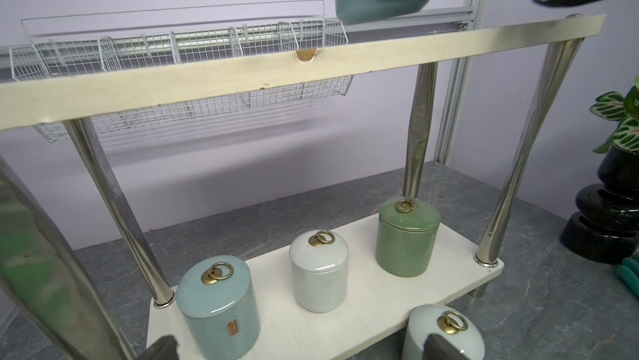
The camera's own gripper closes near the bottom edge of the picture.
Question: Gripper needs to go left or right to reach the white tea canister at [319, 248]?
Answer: Right, judging by the image.

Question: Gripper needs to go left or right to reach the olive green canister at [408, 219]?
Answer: Right, judging by the image.

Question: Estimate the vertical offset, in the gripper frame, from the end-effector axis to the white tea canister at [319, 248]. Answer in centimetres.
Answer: The TCP, moving up or down in the gripper's own frame to center on the white tea canister at [319, 248], needs to go 9.2 cm down.

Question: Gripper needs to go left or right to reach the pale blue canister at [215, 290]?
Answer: Left, judging by the image.

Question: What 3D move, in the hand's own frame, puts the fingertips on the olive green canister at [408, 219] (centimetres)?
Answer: You'd move 15.4 cm right, 7.6 cm down and 23.1 cm forward.

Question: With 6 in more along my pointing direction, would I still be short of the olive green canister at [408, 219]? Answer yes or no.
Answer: Yes.

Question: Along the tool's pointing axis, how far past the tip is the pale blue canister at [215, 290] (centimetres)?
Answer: It's 13.5 cm.

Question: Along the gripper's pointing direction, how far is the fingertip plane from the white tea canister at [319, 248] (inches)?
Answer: 7.5 in more.

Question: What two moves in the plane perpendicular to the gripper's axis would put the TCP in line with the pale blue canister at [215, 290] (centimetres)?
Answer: In the gripper's frame, pointing the fingers straight at the pale blue canister at [215, 290] calls for a shift of 8.2 cm left and 10.2 cm down.

